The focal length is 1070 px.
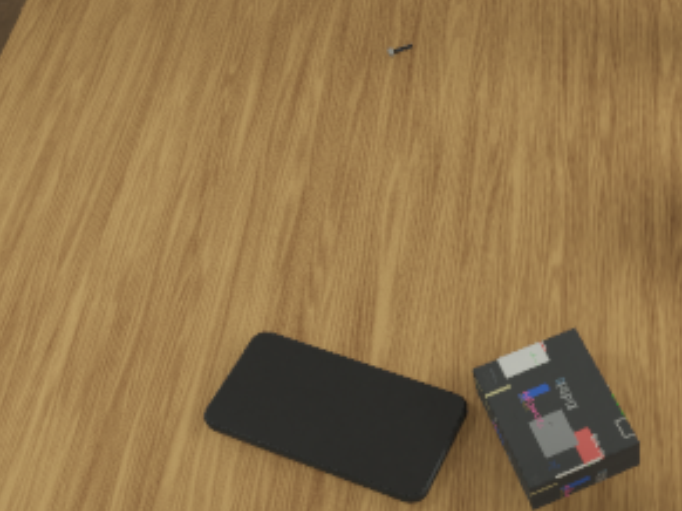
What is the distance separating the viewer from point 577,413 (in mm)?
610

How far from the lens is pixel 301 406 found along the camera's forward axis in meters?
0.682

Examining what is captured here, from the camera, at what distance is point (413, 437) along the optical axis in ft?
2.134

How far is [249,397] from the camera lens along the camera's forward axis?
2.281ft

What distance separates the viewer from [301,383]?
693 millimetres
